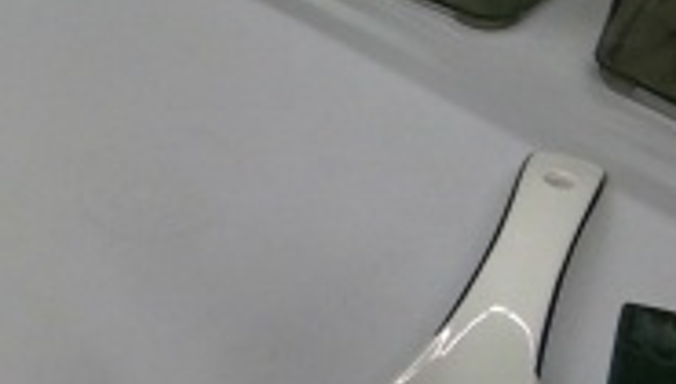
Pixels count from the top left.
### please estimate depth for pixel [199, 111]
(in centimeters) Tell me briefly.
The camera sees pixel [199, 111] at a depth of 20.6 centimetres.

### What is the distance between the camera and pixel [253, 188]? (in centimeters) Tell me briefly.
Pixel [253, 188] lies at roughly 18.5 centimetres from the camera.

### Please report the distance between the lens and pixel [115, 96]. (in centimeters) Tell me briefly.
The camera is separated from pixel [115, 96] by 21.0 centimetres.

### need distance pixel [429, 360] to pixel [199, 111]
(in centimeters) Tell me briefly.
The distance separating pixel [429, 360] and pixel [199, 111] is roughly 9.8 centimetres.

### How far would I have to move to get from pixel [253, 188] to pixel [115, 96] in a straight line? (in centimeters) Tell me briefly.
In the real scene, pixel [253, 188] and pixel [115, 96] are separated by 5.3 centimetres, point to point.

### Camera distance of pixel [429, 360]? (in centimeters) Tell me briefly.
The estimated depth of pixel [429, 360] from the camera is 13.9 centimetres.

